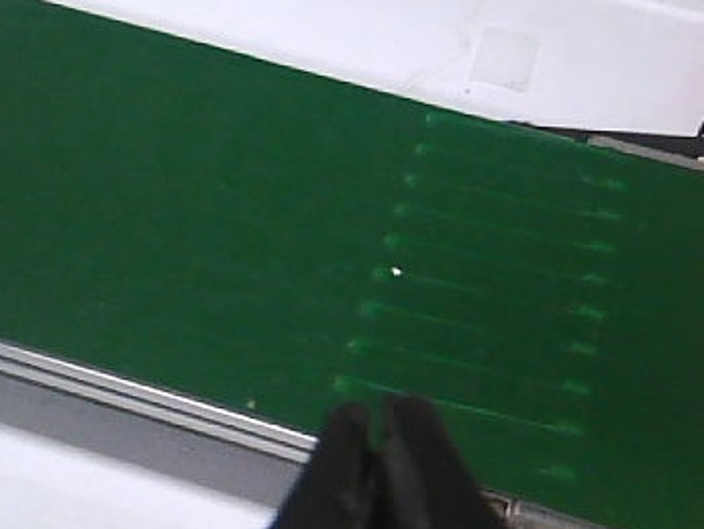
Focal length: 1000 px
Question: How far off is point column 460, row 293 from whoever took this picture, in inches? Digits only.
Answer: 13.6

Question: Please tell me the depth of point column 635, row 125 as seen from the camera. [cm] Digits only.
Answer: 48.6

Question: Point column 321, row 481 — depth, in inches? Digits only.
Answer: 3.7

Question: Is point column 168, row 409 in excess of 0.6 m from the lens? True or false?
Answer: false

